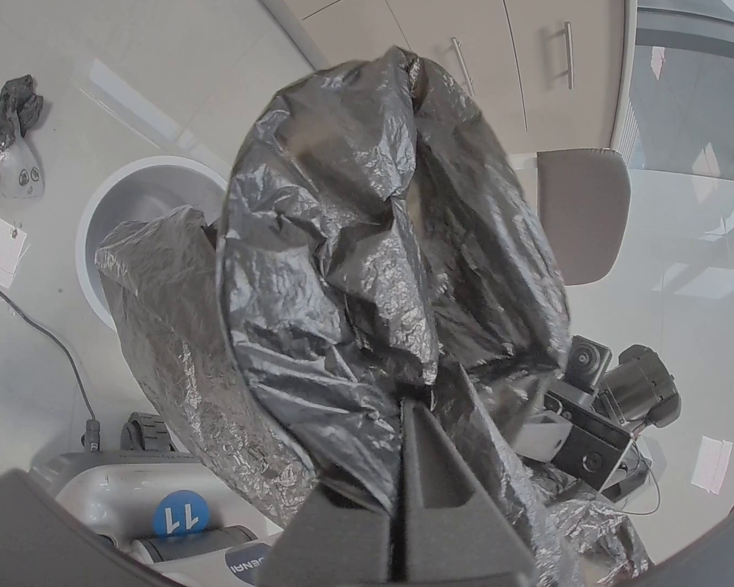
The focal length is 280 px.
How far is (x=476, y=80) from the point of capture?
0.488 meters

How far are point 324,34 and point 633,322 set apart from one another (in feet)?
4.929

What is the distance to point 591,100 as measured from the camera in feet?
1.306

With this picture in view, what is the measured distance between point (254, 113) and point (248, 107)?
22mm

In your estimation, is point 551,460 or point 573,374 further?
point 573,374

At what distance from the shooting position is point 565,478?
0.124m

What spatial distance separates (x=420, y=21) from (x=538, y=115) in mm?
355

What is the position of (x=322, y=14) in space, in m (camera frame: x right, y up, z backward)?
(-0.117, 0.608, -0.432)

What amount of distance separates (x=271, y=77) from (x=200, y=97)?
0.208 meters

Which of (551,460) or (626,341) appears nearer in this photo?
(551,460)

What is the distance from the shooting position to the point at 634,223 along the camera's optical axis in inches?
37.48

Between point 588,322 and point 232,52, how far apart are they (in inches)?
60.91

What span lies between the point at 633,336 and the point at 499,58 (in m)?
1.182

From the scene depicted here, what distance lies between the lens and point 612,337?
916 millimetres

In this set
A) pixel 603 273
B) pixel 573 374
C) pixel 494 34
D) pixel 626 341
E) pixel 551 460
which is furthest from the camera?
pixel 626 341

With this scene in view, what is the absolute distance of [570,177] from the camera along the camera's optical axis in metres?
0.422

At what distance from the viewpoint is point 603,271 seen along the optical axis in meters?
0.554

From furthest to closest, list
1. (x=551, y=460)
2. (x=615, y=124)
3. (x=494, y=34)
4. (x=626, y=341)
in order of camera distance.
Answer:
1. (x=626, y=341)
2. (x=615, y=124)
3. (x=494, y=34)
4. (x=551, y=460)

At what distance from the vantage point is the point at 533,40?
1.115 feet

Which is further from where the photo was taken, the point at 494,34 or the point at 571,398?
the point at 494,34

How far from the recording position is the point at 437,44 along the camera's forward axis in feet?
1.424

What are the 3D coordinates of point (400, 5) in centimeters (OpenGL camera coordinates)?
(5.2, 56.1, -36.8)

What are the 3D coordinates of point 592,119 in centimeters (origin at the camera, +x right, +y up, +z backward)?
(52.1, 39.1, -43.9)
